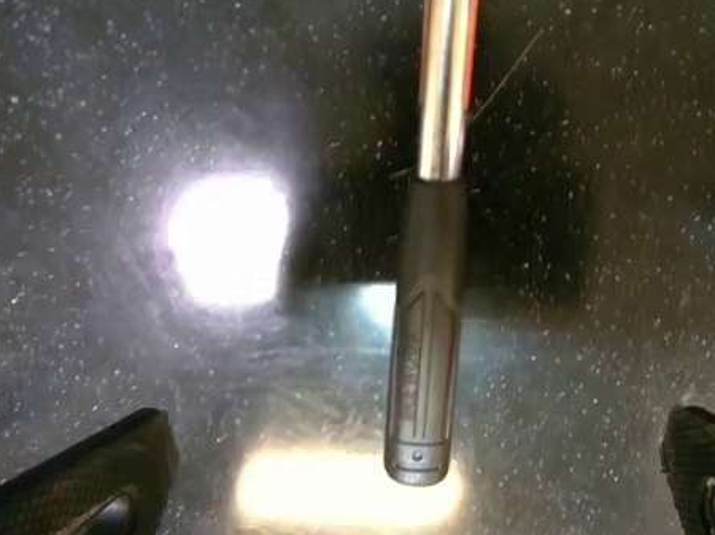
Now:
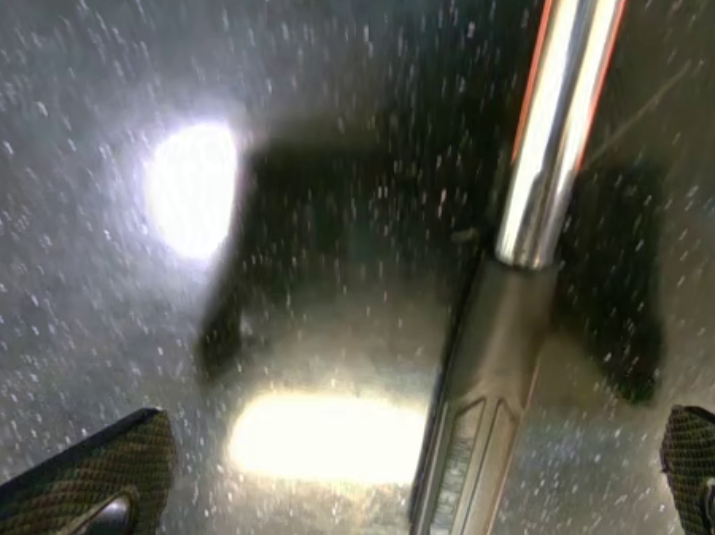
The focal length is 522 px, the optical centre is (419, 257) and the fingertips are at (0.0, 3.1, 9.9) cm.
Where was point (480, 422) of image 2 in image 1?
[424, 315]
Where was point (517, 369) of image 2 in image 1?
[447, 268]
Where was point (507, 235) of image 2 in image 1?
[424, 159]
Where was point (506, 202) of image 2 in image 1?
[420, 136]
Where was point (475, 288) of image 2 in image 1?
[407, 207]
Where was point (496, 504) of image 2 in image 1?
[449, 395]
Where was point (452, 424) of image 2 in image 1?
[403, 321]
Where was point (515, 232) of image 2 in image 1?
[429, 154]
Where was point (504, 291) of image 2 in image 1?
[425, 201]
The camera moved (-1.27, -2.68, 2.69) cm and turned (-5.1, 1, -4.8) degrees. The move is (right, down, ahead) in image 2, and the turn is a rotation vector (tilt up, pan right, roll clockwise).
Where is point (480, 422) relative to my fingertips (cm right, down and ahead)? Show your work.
Same point in image 1: (424, 315)
Lens distortion: small
Corrected for the turn = (424, 315) rotated by (5.1, -1, 4.8) degrees = (412, 268)
Shift in y = 268 - 422 = -154 px
Pixels from centre = 268 - 257 = 11 px
Depth = (focal length * move down - pixels from centre * move ahead) / shift = (522 * (-2.68) - 11 * 2.69) / (-154) = (-1398.96 - 29.59) / (-154) = -1428.55 / (-154) = 9.3 cm
Right of the camera = (x - centre x) * depth / focal length = (480 - 419) * 9.3 / 522 = 1.1 cm
Down from the camera = (y - centre y) * depth / focal length = (422 - 257) * 9.3 / 522 = 2.9 cm
Offset = (right, down, depth) - fingertips = (1.1, 2.9, 9.3) - (0.0, 3.1, 9.9) = (1.1, -0.2, -0.6) cm
Between the fingers? yes
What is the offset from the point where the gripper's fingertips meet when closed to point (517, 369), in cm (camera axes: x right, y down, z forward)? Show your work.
Same point in image 1: (447, 268)
Lens distortion: small
Corrected for the turn = (447, 268) rotated by (5.1, -1, 4.8) degrees = (439, 223)
Shift in y = 223 - 369 = -146 px
Pixels from centre = 223 - 257 = -34 px
Depth = (focal length * move down - pixels from centre * move ahead) / shift = (522 * (-2.68) - (-34) * 2.69) / (-146) = (-1398.96 - (-91.46)) / (-146) = -1307.5 / (-146) = 9.0 cm
Right of the camera = (x - centre x) * depth / focal length = (517 - 419) * 9.0 / 522 = 1.7 cm
Down from the camera = (y - centre y) * depth / focal length = (369 - 257) * 9.0 / 522 = 1.9 cm
Offset = (right, down, depth) - fingertips = (1.7, 1.9, 9.0) - (0.0, 3.1, 9.9) = (1.7, -1.2, -0.9) cm
Between the fingers? maybe
